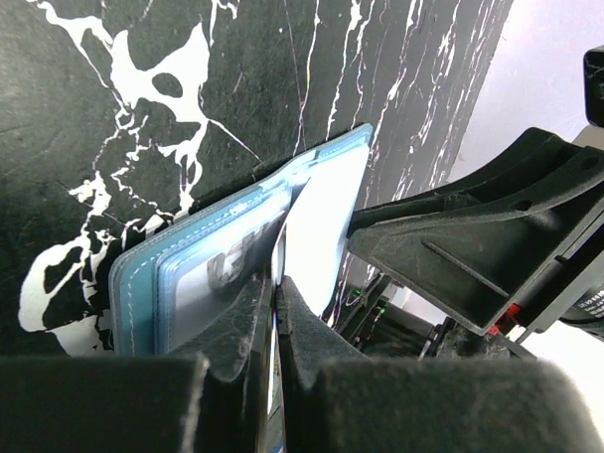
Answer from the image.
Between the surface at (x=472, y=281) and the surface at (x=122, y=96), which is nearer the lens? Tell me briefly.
Looks like the surface at (x=122, y=96).

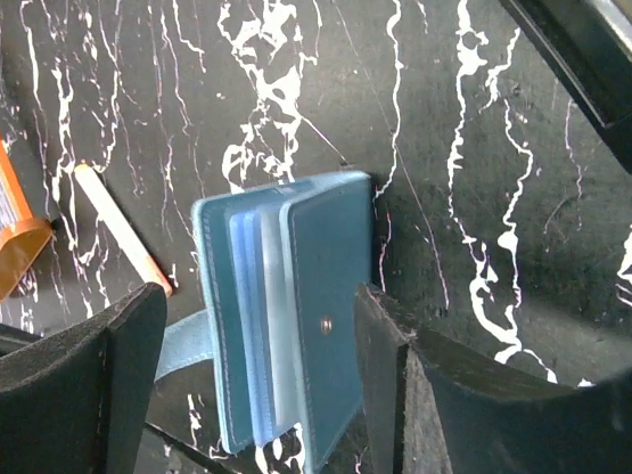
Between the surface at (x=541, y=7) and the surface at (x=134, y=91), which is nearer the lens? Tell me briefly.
Looks like the surface at (x=541, y=7).

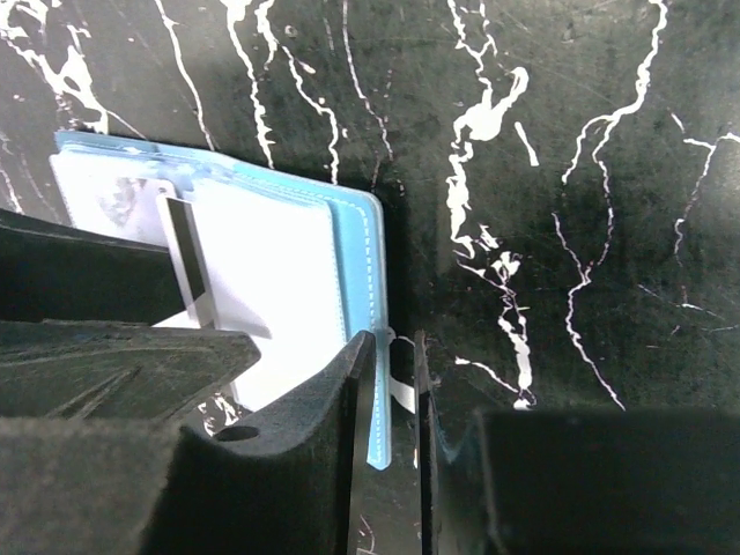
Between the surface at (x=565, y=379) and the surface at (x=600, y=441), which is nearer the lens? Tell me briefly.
Looks like the surface at (x=600, y=441).

